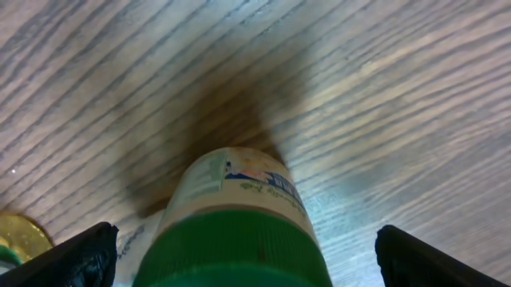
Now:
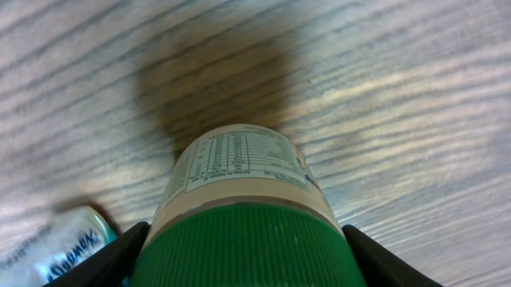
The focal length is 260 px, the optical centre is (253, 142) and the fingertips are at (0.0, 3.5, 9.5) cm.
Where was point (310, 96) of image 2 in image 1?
[349, 72]
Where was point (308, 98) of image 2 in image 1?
[348, 74]
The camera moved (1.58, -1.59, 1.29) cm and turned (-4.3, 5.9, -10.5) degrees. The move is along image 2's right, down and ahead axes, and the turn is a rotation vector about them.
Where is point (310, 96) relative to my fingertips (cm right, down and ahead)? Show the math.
Match in image 1: (349, 72)
Lens distortion: small
With the camera's turn undone = (349, 72) rotated by (4.3, -5.9, 10.5) degrees = (334, 70)
Shift in y = 70 - 96 = -26 px
Pixels from centre = 70 - 142 = -72 px
Depth = (focal length * move down - pixels from centre * move ahead) / shift = (260 * (-1.59) - (-72) * 1.29) / (-26) = (-413.4 - (-92.88)) / (-26) = -320.52 / (-26) = 12.3 cm
Right of the camera = (x - centre x) * depth / focal length = (310 - 253) * 12.3 / 260 = 2.7 cm
Down from the camera = (y - centre y) * depth / focal length = (96 - 142) * 12.3 / 260 = -2.2 cm
From the fingertips = (right, down, depth) - fingertips = (2.7, -2.2, 12.3) - (0.0, 3.5, 9.5) = (2.7, -5.7, 2.8) cm
Would the fingertips close on that exact spot? no
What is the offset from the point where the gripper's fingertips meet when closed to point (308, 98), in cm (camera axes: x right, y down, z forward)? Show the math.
Match in image 1: (348, 74)
Lens distortion: small
With the camera's turn undone = (348, 74) rotated by (4.3, -5.9, 10.5) degrees = (333, 71)
Shift in y = 71 - 98 = -27 px
Pixels from centre = 71 - 142 = -71 px
Depth = (focal length * move down - pixels from centre * move ahead) / shift = (260 * (-1.59) - (-71) * 1.29) / (-27) = (-413.4 - (-91.59)) / (-27) = -321.81 / (-27) = 11.9 cm
Right of the camera = (x - centre x) * depth / focal length = (308 - 253) * 11.9 / 260 = 2.5 cm
Down from the camera = (y - centre y) * depth / focal length = (98 - 142) * 11.9 / 260 = -2.0 cm
From the fingertips = (right, down, depth) - fingertips = (2.5, -2.0, 11.9) - (0.0, 3.5, 9.5) = (2.5, -5.5, 2.4) cm
Would the fingertips close on that exact spot? no
